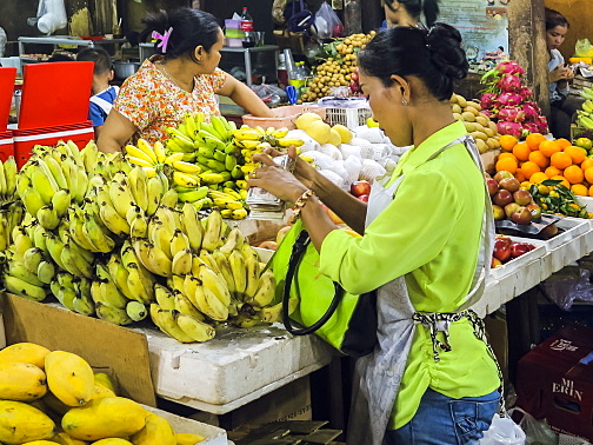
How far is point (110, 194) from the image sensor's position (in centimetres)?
266

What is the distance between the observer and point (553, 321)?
521 centimetres

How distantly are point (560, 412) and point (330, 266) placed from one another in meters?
2.31

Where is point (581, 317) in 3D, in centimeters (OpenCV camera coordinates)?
(147, 49, 516)

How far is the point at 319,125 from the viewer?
14.0ft

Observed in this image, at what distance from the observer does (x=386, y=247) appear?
238 cm

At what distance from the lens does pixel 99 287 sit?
2669 mm

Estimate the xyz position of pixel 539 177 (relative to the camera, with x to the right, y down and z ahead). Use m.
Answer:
(1.23, -0.23, 5.06)

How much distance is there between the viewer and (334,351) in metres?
2.77

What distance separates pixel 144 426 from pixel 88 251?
0.67 metres

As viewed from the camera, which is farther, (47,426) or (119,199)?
(119,199)

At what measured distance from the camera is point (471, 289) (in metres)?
2.63

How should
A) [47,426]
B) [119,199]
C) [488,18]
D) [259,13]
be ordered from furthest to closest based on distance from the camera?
[259,13]
[488,18]
[119,199]
[47,426]

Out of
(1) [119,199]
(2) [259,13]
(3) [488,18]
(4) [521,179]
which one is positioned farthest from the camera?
(2) [259,13]

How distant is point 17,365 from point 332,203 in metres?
1.06

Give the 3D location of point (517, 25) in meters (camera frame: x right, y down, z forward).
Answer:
(1.62, -1.45, 7.30)

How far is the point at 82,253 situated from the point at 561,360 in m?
2.53

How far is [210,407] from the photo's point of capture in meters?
2.41

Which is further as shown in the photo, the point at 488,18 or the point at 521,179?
the point at 488,18

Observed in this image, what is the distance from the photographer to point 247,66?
10906 mm

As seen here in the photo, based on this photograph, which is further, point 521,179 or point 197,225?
point 521,179

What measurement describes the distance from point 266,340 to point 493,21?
5.30m

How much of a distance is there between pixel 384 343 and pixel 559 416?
2.05 m
